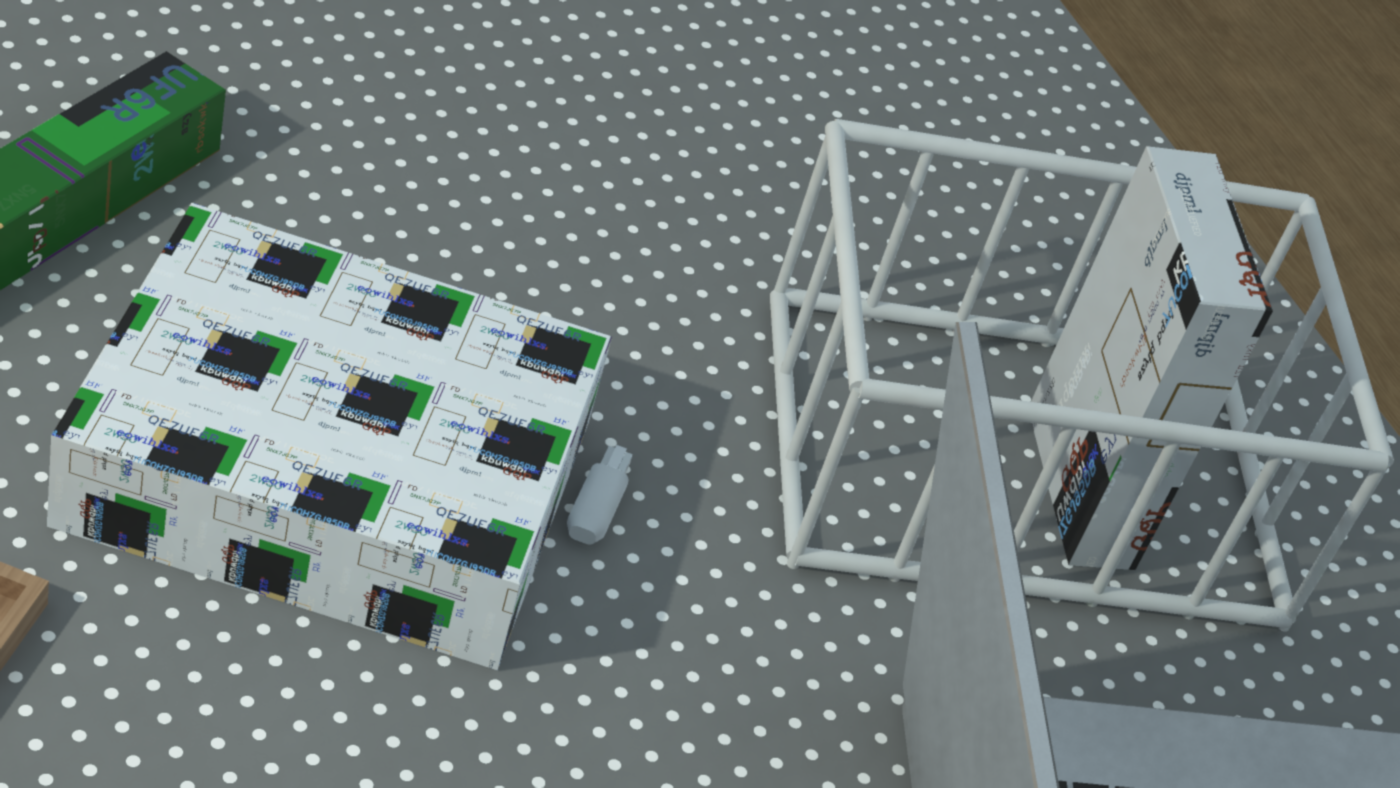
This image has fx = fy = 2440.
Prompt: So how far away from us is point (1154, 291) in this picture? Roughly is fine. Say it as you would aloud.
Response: Forty-two inches.

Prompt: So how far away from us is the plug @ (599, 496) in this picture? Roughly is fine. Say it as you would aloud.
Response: Forty-three inches.

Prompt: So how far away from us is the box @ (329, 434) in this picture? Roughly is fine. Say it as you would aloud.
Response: Forty inches.

